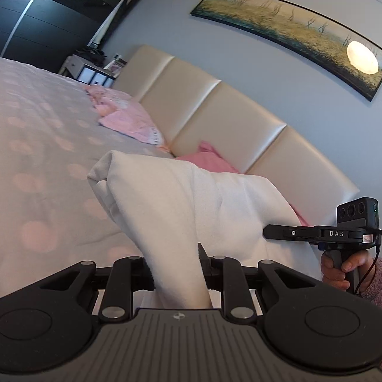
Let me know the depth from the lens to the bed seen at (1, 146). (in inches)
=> 13.8
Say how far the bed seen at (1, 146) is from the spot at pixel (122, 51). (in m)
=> 1.670
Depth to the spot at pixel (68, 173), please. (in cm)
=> 46.9
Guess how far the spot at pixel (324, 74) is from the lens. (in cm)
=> 81.9
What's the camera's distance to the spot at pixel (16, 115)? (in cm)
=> 47.8
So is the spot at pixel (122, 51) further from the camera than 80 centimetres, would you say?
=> yep
